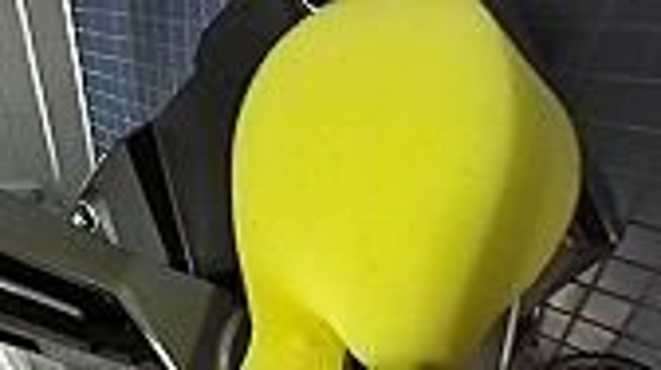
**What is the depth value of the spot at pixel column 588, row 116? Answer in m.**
approximately 0.414 meters

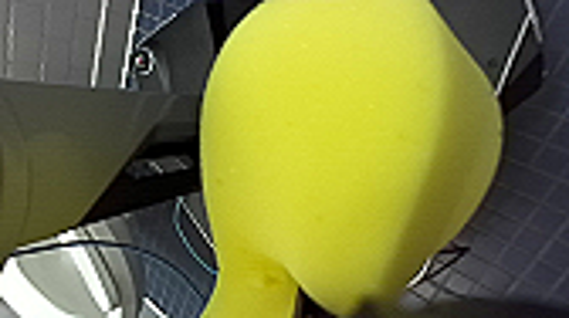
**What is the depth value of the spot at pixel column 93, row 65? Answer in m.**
approximately 1.036 meters

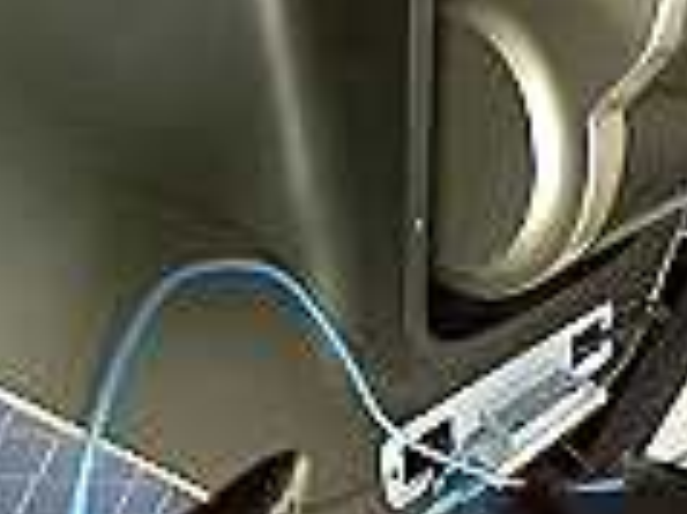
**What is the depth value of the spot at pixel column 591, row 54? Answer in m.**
approximately 0.146 meters

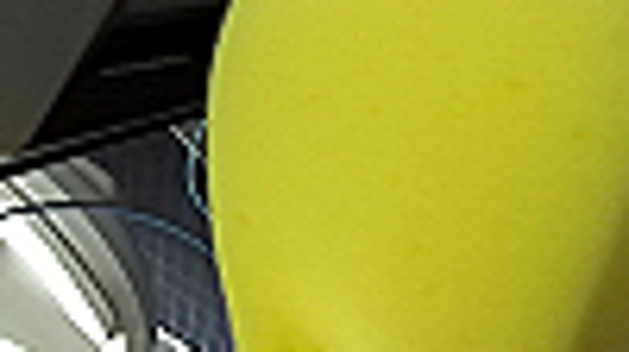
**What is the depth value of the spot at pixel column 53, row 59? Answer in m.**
approximately 0.209 meters

